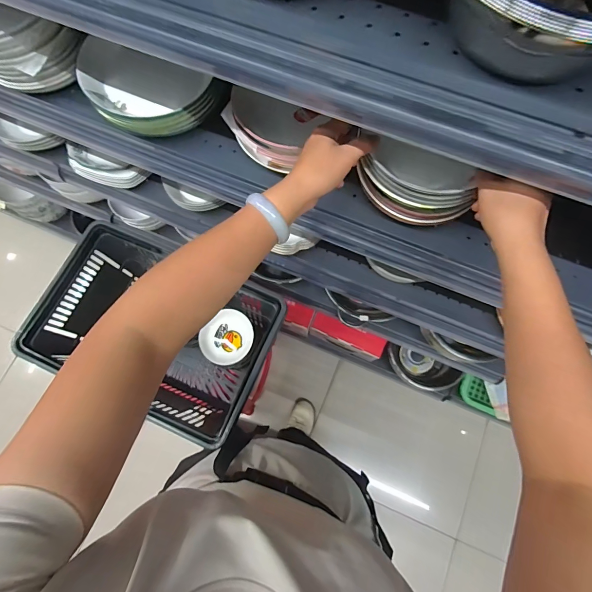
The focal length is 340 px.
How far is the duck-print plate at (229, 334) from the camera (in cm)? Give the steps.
Endpoints: (225, 308), (225, 366)
Physical size: about 13.6 cm
Size in pixels = 366 - 308 = 58 px
Depth = focal length * physical size / size in pixels = 340 * 13.6 / 58 = 79.7 cm
